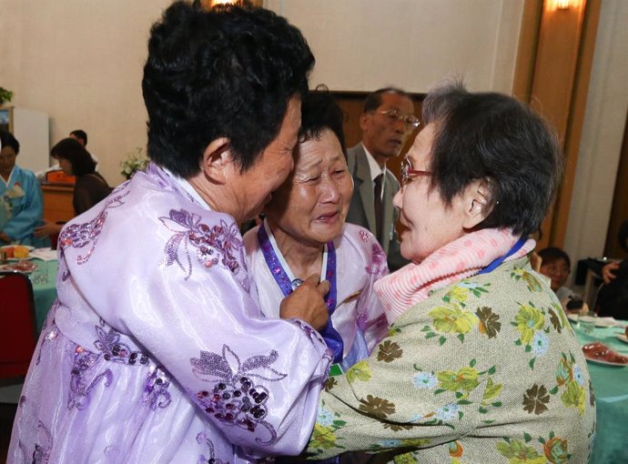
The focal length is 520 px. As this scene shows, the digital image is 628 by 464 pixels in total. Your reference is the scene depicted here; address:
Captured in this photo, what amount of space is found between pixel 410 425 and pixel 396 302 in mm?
230

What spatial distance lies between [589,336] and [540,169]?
8.09 feet

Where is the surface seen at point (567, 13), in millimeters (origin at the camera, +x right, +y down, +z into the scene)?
(2890, -2495, 5922)

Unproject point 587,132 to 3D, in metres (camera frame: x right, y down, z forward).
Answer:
(3.27, -1.19, 6.20)

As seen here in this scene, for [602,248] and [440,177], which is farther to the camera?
[602,248]

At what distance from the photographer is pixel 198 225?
2.96 feet

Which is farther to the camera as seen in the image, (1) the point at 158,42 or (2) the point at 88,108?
(2) the point at 88,108

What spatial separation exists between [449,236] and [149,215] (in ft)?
1.91

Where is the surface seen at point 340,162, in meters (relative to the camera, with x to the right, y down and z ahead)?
(0.09, -0.22, 1.65)

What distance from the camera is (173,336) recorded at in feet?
2.66

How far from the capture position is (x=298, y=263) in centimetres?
171

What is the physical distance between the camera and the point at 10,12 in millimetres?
8930

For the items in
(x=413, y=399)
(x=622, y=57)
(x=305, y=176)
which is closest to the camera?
(x=413, y=399)

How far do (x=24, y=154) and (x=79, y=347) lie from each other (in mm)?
9039

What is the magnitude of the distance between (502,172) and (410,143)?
5.76m

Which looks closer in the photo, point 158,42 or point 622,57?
point 158,42

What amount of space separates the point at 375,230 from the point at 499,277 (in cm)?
268

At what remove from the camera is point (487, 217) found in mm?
998

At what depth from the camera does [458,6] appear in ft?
20.9

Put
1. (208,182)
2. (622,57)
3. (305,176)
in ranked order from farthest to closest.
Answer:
(622,57) → (305,176) → (208,182)

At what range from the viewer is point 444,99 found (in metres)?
1.08

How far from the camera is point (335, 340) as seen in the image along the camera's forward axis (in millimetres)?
1463

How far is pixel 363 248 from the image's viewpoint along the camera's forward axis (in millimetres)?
1839
